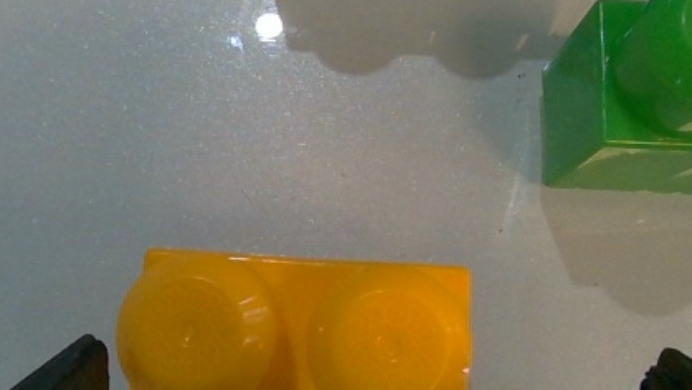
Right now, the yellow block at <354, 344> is 0.005 meters from the gripper tips.
